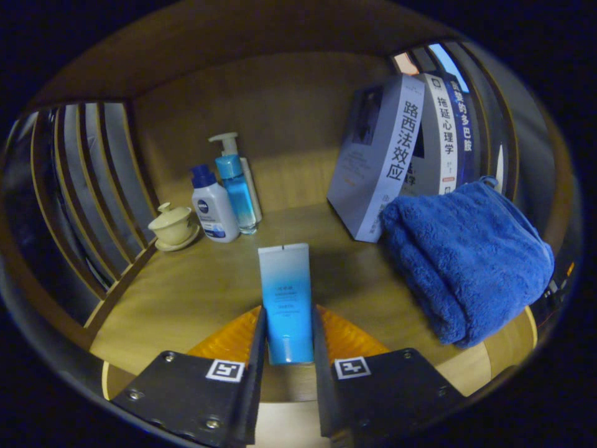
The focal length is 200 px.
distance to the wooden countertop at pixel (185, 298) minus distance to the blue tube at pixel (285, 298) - 65 mm
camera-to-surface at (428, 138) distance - 194 mm
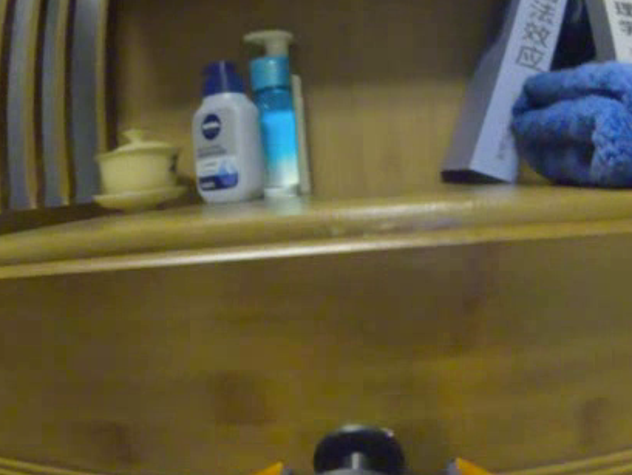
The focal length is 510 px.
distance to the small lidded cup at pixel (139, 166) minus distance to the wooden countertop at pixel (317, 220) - 274 mm
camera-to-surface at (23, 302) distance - 147 mm
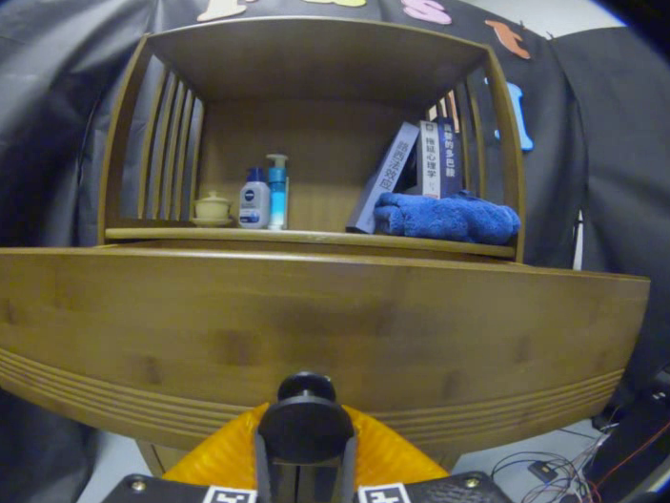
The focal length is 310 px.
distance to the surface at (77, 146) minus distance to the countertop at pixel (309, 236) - 240 mm
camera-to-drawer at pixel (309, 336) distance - 131 mm
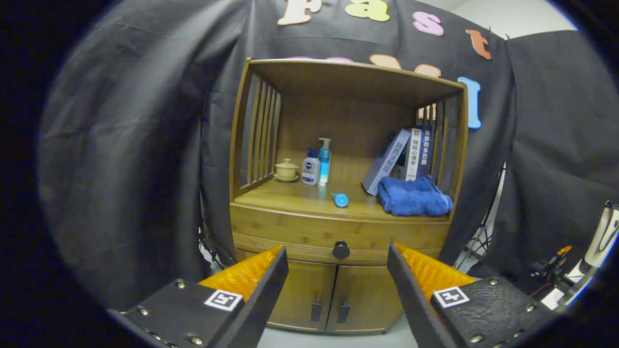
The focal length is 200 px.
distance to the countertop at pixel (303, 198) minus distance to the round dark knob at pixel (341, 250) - 141 mm
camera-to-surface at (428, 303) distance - 61 mm
